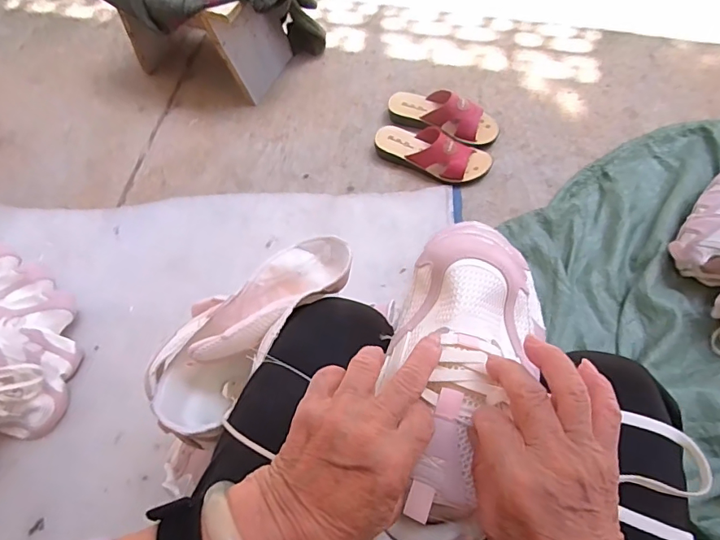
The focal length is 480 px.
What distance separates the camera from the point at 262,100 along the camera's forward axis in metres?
1.061

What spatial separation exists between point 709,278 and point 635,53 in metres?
0.578

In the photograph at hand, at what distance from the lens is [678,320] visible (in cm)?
74.0

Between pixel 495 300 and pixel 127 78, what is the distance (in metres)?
1.100

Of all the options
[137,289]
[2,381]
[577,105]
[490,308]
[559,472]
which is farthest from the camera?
[577,105]

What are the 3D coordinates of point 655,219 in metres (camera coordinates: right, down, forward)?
(0.543, -0.093, 0.858)

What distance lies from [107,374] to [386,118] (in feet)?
2.362

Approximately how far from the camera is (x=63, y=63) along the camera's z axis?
3.855 feet

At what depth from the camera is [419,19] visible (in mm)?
1157

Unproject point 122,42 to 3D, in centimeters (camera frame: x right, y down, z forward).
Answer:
(-57.6, -55.4, 119.5)

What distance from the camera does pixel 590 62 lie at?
1058 millimetres

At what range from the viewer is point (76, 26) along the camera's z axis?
4.101 ft

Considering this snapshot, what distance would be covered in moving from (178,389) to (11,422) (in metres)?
0.458

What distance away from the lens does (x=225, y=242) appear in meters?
0.926

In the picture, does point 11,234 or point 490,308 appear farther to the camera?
point 11,234

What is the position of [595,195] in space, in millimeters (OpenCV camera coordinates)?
(452, -142, 898)

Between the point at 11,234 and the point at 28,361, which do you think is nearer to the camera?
the point at 28,361

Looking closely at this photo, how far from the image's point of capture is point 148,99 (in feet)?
3.597

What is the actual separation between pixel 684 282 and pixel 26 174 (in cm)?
129.5

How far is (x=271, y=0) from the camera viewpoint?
34.77 inches

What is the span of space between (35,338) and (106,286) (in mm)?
143

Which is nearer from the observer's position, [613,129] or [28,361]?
[28,361]

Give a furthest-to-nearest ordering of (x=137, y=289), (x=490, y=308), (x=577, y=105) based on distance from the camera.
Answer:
(x=577, y=105) > (x=137, y=289) > (x=490, y=308)
